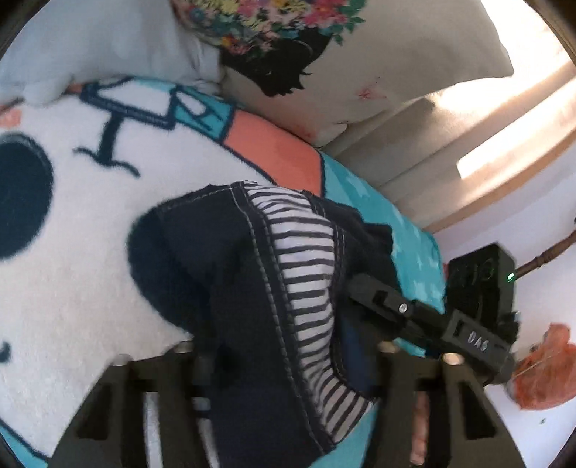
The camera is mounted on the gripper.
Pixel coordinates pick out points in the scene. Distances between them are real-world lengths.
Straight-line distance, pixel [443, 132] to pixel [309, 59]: 0.296 m.
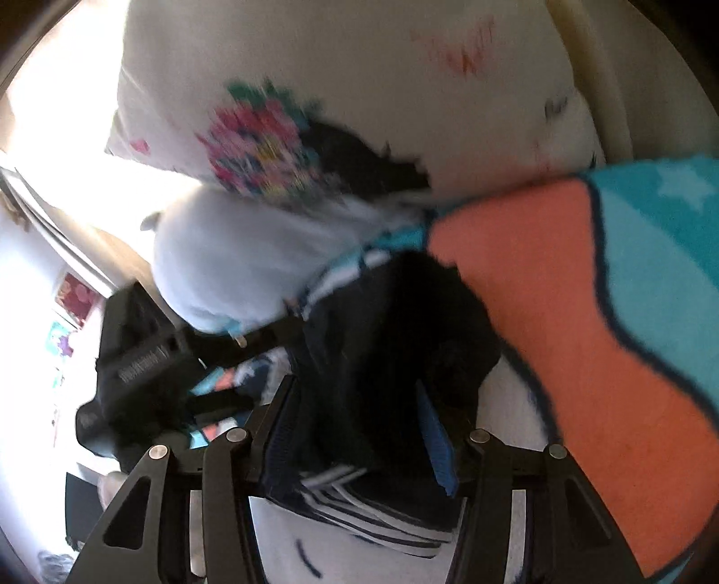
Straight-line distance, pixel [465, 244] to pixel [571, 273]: 0.076 m.
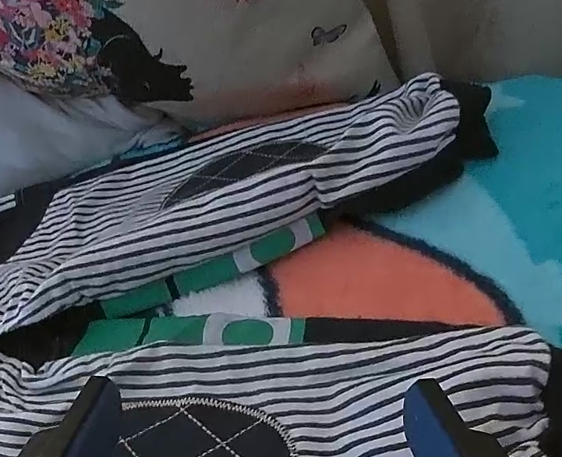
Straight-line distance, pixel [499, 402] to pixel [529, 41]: 0.293 m.
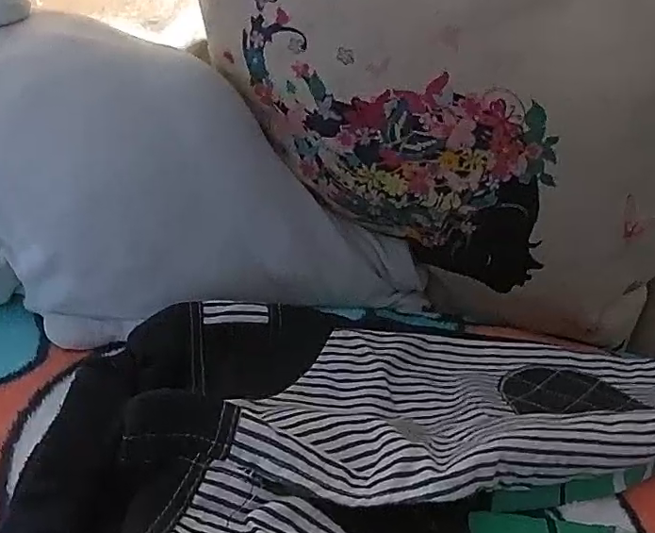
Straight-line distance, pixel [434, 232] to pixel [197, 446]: 0.205 m.
